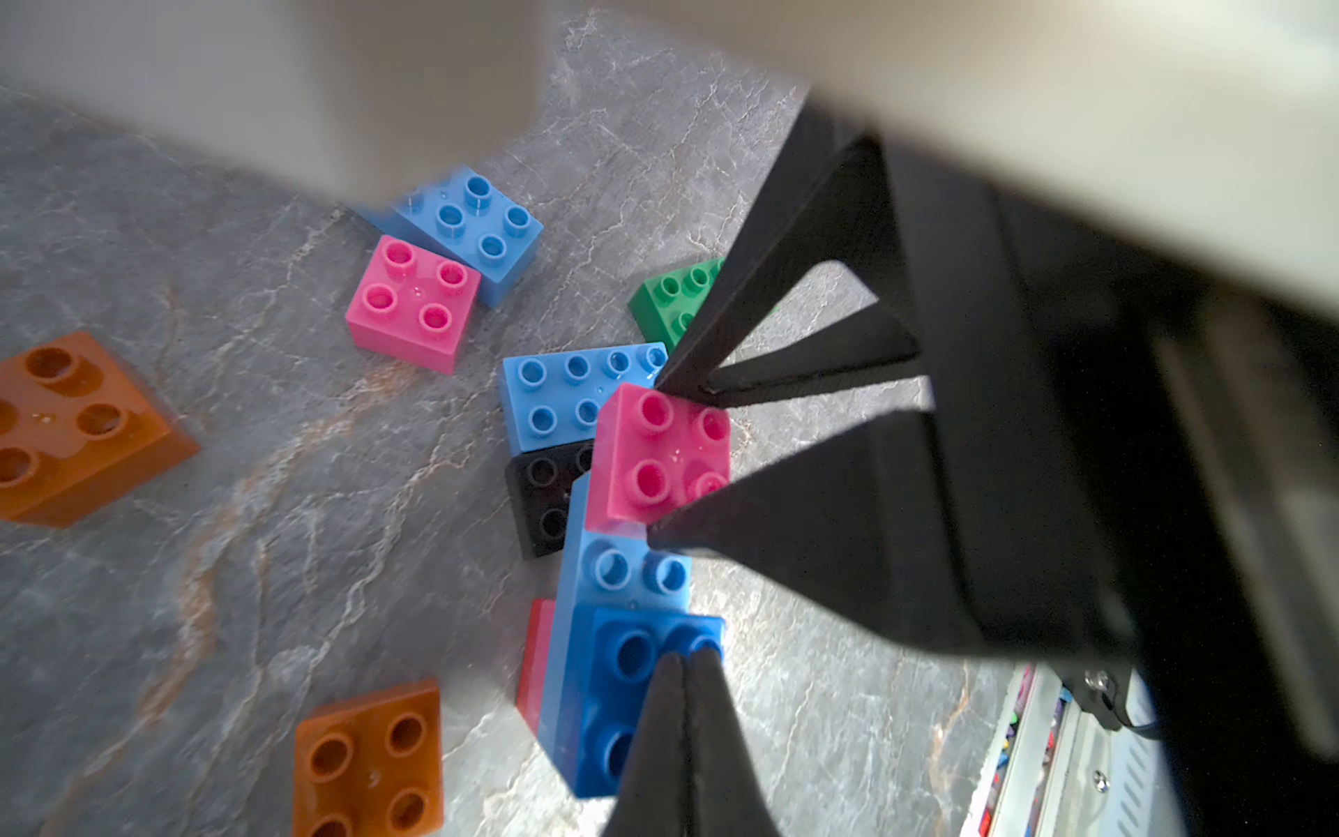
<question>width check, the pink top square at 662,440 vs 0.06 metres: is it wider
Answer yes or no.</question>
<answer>No.</answer>
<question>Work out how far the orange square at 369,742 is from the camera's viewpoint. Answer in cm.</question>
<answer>It's 12.0 centimetres away.</answer>
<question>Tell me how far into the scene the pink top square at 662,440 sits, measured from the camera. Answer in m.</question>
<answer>Looks like 0.109 metres.</answer>
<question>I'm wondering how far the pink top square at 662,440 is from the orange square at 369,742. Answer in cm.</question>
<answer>~10.5 centimetres</answer>
